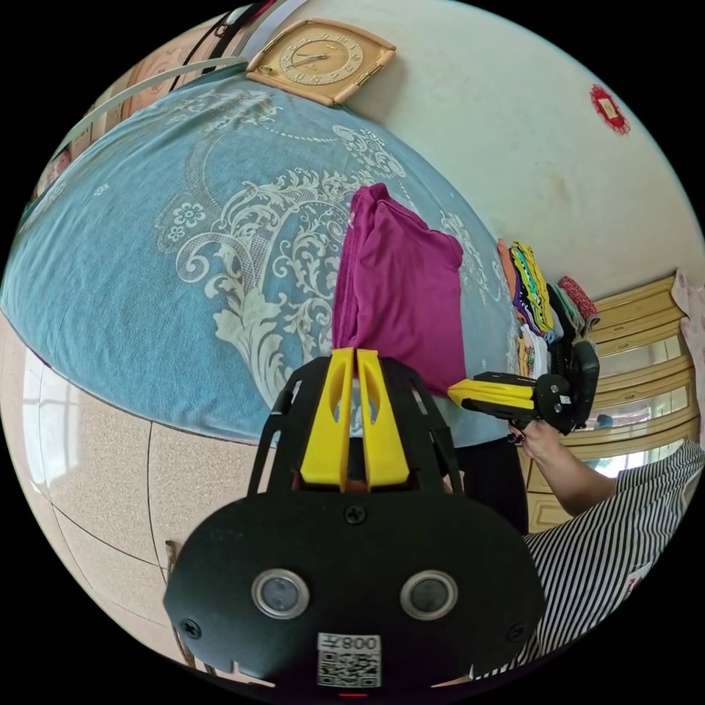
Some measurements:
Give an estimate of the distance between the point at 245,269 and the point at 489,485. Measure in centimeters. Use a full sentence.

A straight line from the point at 245,269 to the point at 489,485 would be 84.4cm long.

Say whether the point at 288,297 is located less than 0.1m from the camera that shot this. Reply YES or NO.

NO.

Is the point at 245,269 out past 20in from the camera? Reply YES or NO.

NO.

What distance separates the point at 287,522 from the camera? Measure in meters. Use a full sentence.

In camera coordinates, the point at 287,522 has a depth of 0.044m.

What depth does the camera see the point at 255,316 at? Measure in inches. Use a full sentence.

From the lens, the point at 255,316 is about 8.8in away.

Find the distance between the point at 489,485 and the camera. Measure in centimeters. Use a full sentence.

Looking through the camera, the point at 489,485 is about 52.0cm away.

